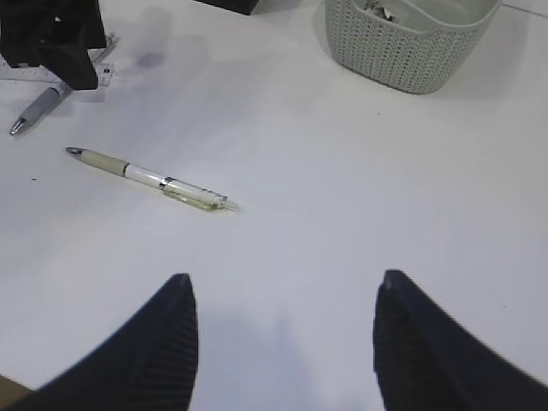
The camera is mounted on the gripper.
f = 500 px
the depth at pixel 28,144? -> About 42.3 centimeters
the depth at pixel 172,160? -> About 42.3 centimeters
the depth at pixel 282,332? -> About 34.6 centimeters
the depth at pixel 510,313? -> About 36.5 centimeters
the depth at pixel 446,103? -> About 48.3 centimeters
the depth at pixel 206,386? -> About 32.5 centimeters
